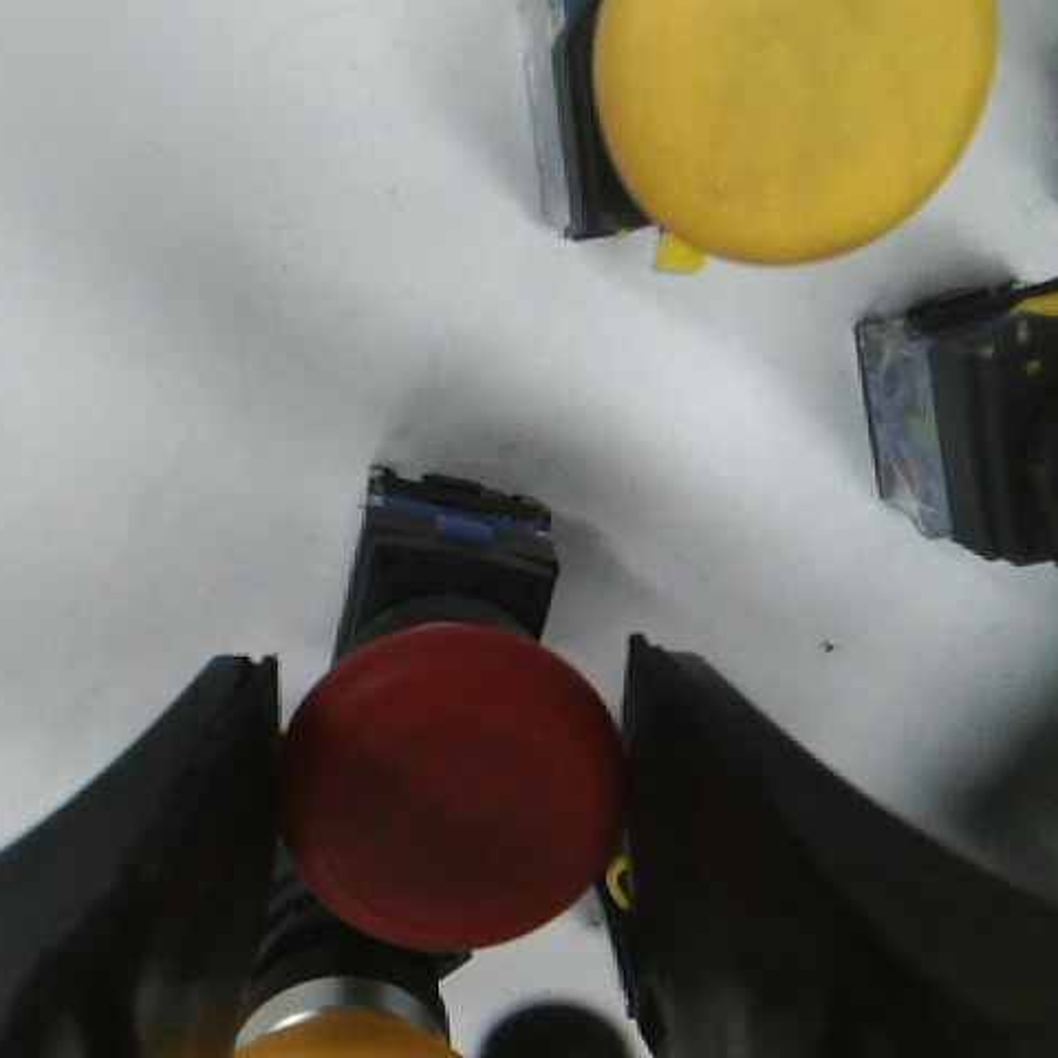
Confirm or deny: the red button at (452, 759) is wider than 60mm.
No.
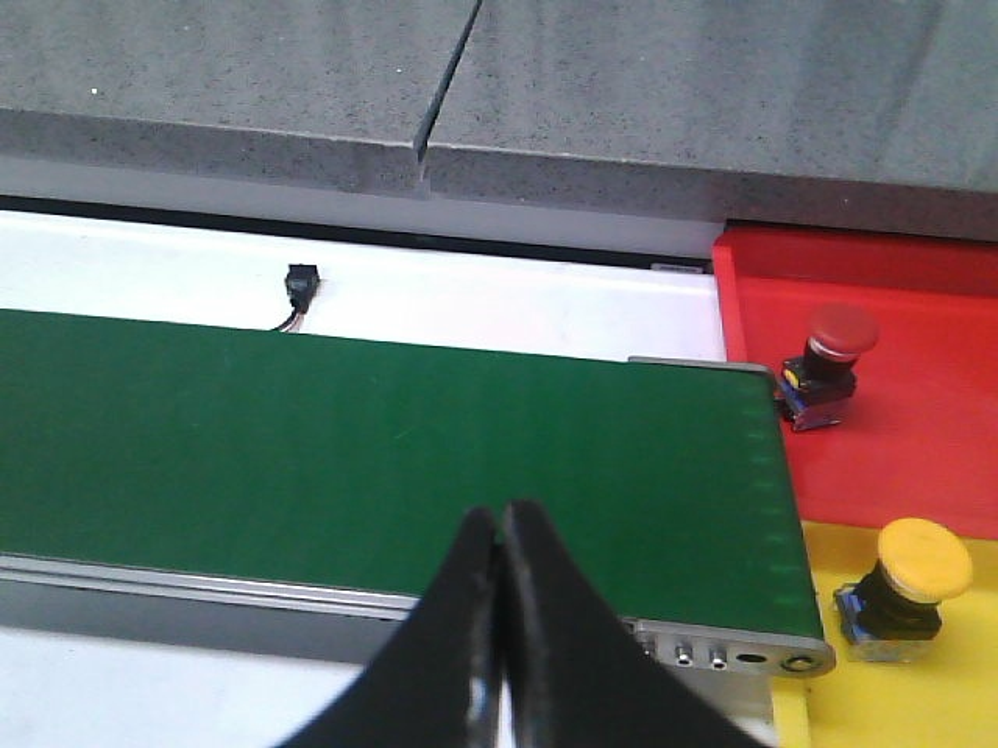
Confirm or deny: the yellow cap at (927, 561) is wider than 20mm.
Yes.
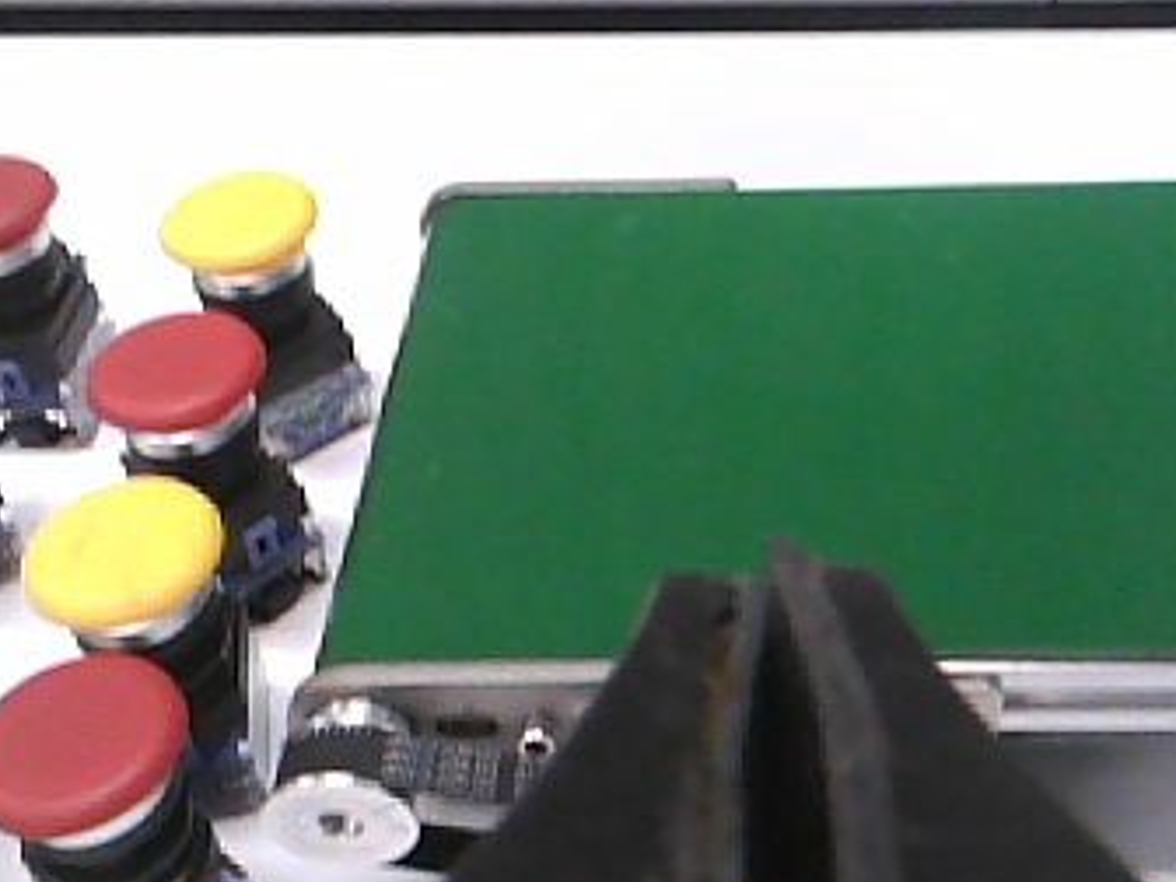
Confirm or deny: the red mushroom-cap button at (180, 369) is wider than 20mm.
Yes.
